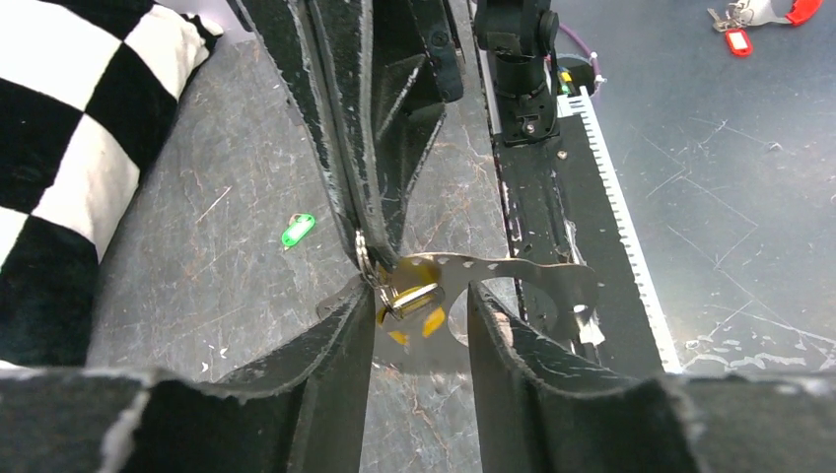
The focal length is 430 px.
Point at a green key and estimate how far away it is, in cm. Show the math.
Pixel: (297, 229)
Edge pixels: (282, 244), (309, 214)
Size in pixels = sqrt((309 - 282)**2 + (244 - 214)**2) = 40 px
Real size ~ 5.0 cm
Depth = focal length * real size / size in pixels = 430 * 5.0 / 40 = 53.8 cm
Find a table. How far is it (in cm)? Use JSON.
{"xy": [197, 296], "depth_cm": 52.0}
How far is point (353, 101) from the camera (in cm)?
11.9
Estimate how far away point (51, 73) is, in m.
0.517
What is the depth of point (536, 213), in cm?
48.1
